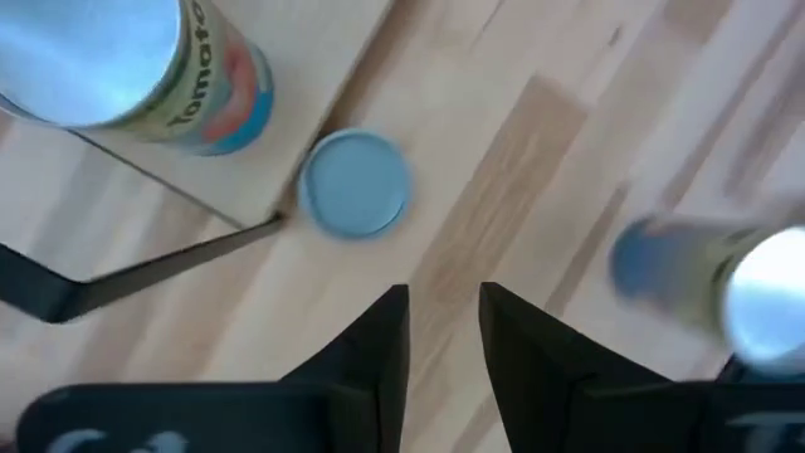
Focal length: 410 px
Operator: How far from the tomato can seen at (107, 57) is the blue-topped can seen at (356, 183)?
a) 0.094 m
b) 0.139 m
Robot: b)
Operator: Width across the blue-topped can seen at (356, 183), please.
a) 0.034 m
b) 0.066 m
Robot: b)
Operator: depth from camera for the blue-topped can seen at (356, 183)
a) 0.368 m
b) 0.244 m
Robot: b)
